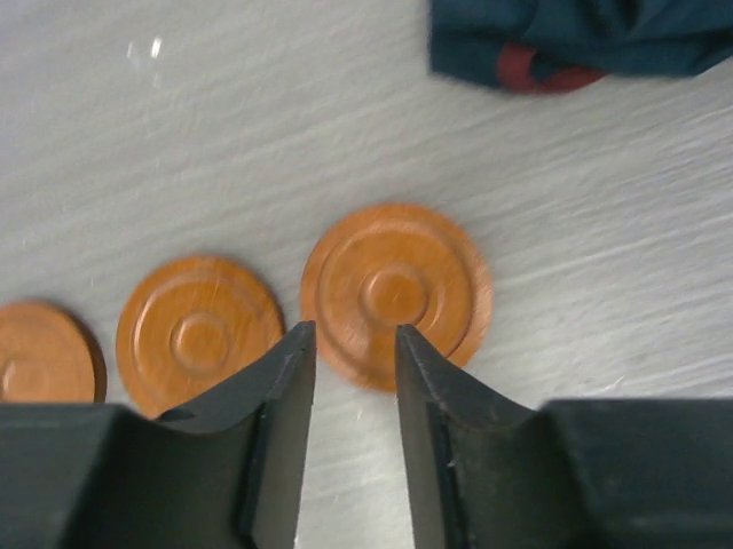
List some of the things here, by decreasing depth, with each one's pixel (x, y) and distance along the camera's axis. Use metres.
1. brown wooden coaster: [46, 357]; 0.291 m
2. brown wooden coaster: [191, 324]; 0.278 m
3. brown wooden coaster: [385, 267]; 0.259 m
4. dark teal cloth: [659, 38]; 0.228 m

